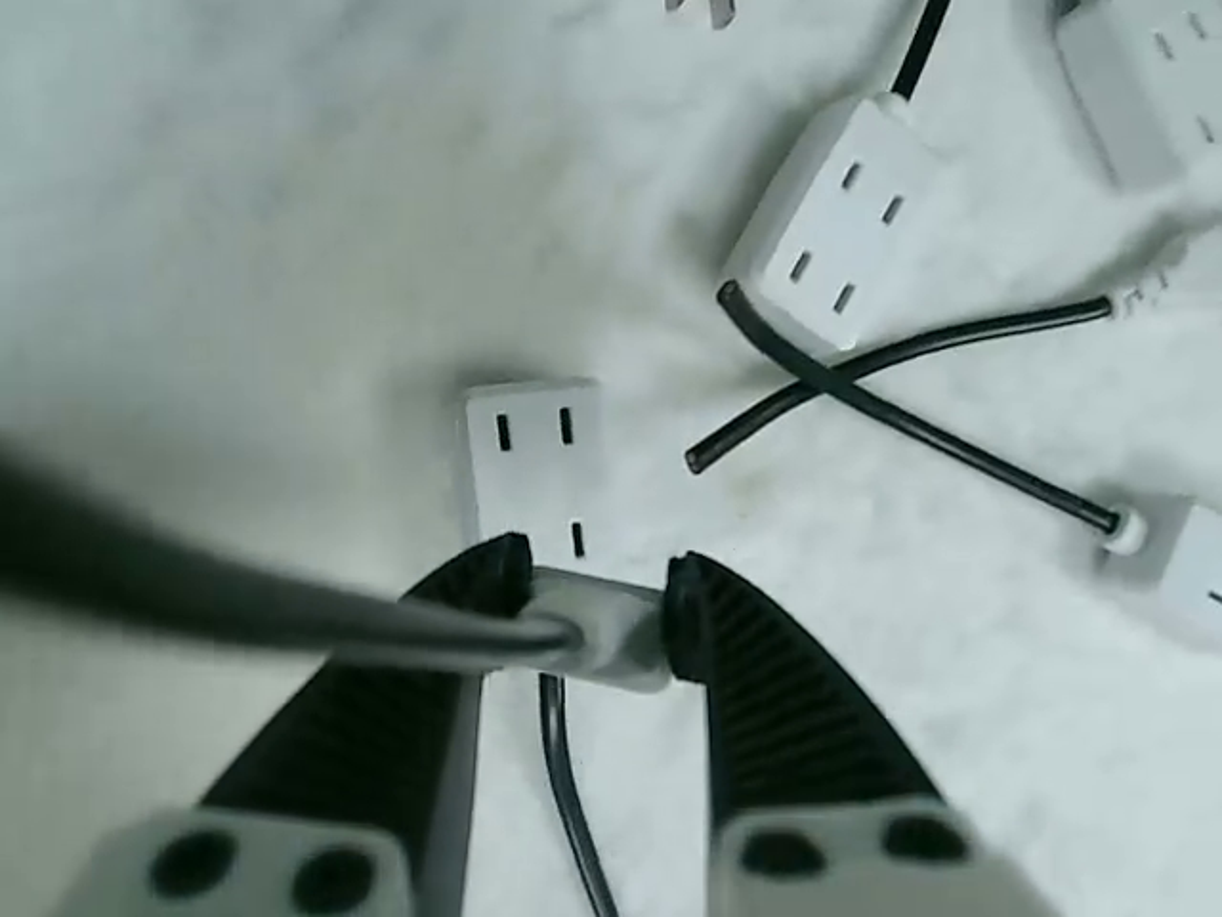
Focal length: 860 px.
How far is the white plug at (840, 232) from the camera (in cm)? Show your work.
Physical size ~ 5.2 cm
Endpoints: (777, 329), (909, 130)
Size in pixels = sqrt((909 - 777)**2 + (329 - 130)**2) = 239 px
Distance = focal length * physical size / size in pixels = 860 * 5.2 / 239 = 18.7 cm
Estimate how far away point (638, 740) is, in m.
0.19
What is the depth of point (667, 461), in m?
0.20
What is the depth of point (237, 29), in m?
0.17
